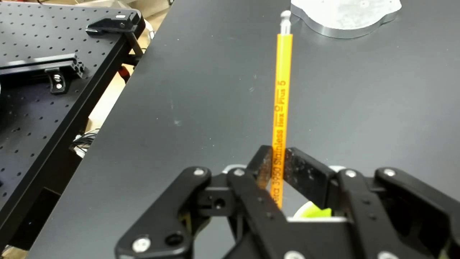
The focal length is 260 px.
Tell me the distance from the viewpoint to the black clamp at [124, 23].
48.8 cm
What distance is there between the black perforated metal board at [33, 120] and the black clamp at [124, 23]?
22.6 cm
